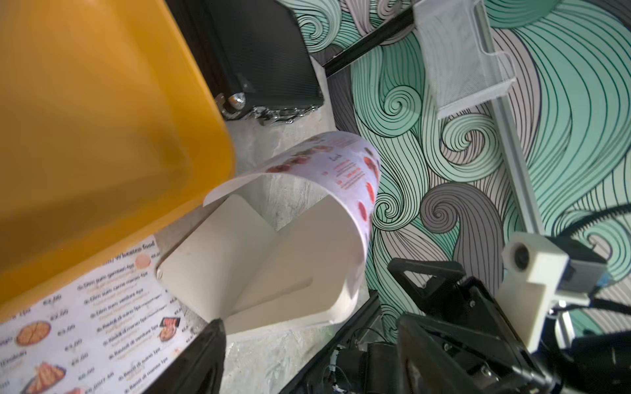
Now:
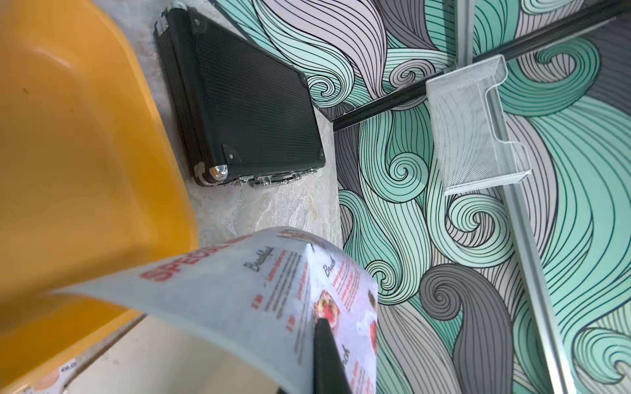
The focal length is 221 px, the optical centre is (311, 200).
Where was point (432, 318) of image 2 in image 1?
[433, 233]
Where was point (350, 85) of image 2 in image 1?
[337, 23]
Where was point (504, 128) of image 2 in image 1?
[491, 42]
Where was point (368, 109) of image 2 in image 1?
[357, 47]
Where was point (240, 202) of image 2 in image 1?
[254, 139]
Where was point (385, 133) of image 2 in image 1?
[376, 70]
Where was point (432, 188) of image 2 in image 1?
[426, 116]
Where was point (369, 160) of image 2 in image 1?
[364, 100]
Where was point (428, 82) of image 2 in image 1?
[415, 6]
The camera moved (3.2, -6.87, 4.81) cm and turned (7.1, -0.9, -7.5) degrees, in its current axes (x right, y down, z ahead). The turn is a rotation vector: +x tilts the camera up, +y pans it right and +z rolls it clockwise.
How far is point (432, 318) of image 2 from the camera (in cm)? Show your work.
In image 1: (433, 233)
Lens distortion: small, but non-square pixels can throw off triangulation
Estimated depth ≈ 54.7 cm
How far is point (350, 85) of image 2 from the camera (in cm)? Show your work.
In image 1: (337, 23)
Lens distortion: small, but non-square pixels can throw off triangulation
Estimated depth ≈ 64.1 cm
